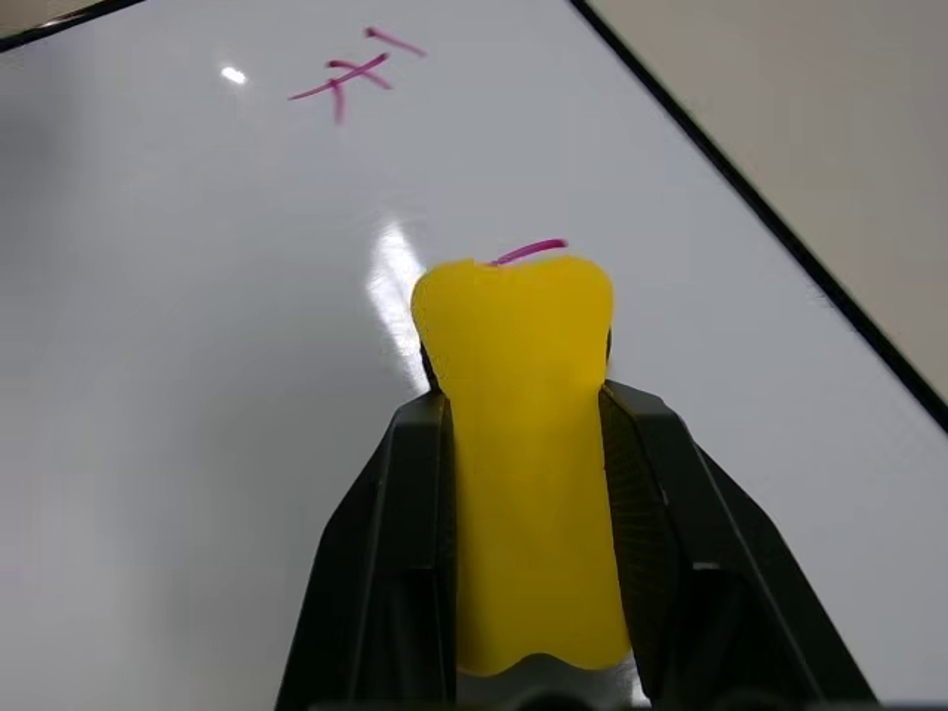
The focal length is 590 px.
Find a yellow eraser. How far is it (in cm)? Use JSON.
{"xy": [522, 446], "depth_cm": 9.0}
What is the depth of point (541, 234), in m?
0.140
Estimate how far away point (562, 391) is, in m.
0.094
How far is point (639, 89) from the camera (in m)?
0.157
